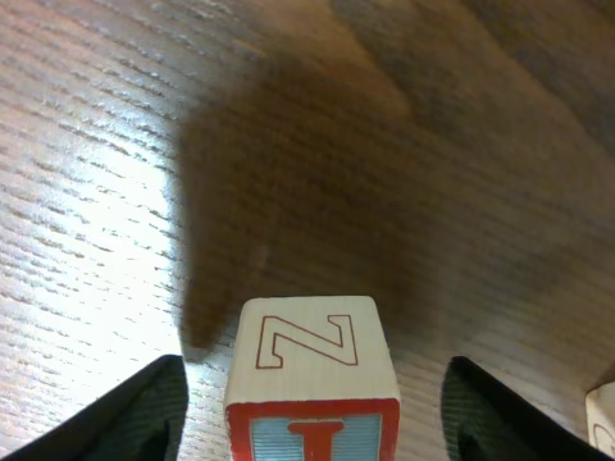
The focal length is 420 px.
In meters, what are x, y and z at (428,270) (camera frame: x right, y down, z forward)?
(0.027, 0.009, 0.093)

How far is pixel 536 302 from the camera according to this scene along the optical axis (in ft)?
0.318

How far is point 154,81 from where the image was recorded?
2.96 inches

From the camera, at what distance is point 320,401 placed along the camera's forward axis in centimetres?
6.8

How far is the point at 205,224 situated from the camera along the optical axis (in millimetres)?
87

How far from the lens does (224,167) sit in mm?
82

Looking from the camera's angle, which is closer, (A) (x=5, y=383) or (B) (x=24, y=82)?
(B) (x=24, y=82)

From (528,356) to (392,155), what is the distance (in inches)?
2.55

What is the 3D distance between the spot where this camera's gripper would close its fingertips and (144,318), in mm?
40

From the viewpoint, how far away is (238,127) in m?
0.079

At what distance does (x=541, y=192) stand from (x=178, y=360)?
0.088 m

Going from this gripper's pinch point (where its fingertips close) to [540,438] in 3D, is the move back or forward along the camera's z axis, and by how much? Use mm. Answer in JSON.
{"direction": "back", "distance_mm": 36}

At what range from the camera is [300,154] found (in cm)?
8.1

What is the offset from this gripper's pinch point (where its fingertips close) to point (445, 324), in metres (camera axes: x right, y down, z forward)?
(0.033, -0.011, 0.004)

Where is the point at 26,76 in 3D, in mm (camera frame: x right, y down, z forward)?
(-50, -28, 74)

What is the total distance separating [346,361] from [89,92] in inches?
2.67

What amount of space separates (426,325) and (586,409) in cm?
5.6

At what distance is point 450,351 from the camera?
10.2 centimetres

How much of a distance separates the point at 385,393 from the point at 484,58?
0.062 m

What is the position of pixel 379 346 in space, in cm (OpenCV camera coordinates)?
(1.4, 2.2, 7.8)

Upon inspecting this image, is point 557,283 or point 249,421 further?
point 557,283

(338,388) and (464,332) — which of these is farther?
(464,332)

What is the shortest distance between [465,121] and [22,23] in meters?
0.081

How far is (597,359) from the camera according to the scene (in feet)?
0.343

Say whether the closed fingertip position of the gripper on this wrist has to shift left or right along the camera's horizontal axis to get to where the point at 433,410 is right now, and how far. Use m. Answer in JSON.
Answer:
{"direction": "right", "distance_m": 0.034}
